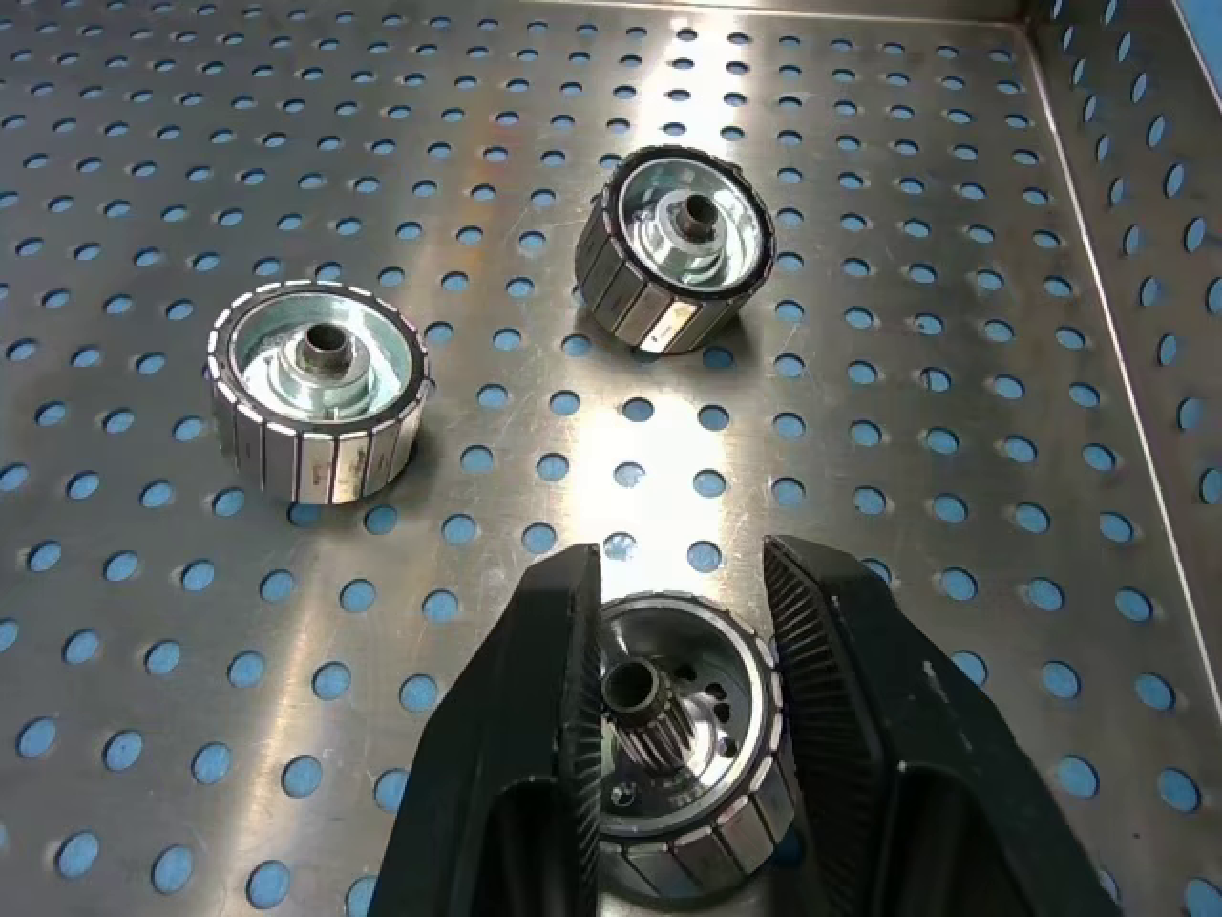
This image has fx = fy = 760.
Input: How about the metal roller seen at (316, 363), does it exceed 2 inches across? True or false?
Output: false
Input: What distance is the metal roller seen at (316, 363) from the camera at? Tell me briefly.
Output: In this image, the depth of the metal roller seen at (316, 363) is roughly 13.1 centimetres.
